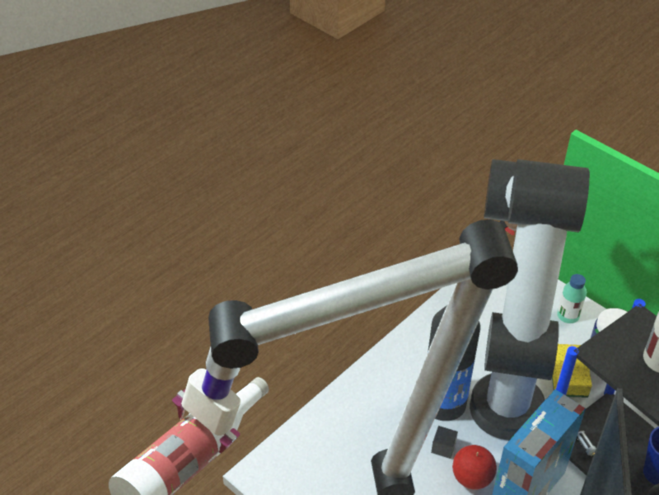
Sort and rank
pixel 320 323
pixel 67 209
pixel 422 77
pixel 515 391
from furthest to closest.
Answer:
pixel 422 77, pixel 67 209, pixel 515 391, pixel 320 323

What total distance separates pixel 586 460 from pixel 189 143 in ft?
6.497

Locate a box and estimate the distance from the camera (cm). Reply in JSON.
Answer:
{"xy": [539, 448], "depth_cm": 173.1}

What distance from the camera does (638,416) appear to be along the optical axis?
6.609 feet

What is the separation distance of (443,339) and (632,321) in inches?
20.68

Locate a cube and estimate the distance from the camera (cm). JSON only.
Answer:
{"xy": [444, 441], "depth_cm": 193.4}

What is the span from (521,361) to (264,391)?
47.4 cm

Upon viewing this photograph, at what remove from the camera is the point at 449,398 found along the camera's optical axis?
6.425ft

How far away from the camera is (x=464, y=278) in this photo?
1366 mm

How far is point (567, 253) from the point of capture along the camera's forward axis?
102.99 inches

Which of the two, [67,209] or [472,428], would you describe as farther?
[67,209]

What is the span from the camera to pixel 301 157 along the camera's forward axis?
11.406 feet

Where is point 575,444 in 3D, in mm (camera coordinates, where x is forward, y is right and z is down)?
(1968, 462, 369)

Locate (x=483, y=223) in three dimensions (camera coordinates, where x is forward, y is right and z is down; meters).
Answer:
(1.372, 0.202, -0.032)

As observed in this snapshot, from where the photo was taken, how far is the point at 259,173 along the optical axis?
3.416 metres

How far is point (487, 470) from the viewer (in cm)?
186.4

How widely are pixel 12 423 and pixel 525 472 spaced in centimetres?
152.0

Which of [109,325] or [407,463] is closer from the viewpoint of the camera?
[407,463]

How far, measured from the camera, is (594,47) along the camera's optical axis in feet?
12.931
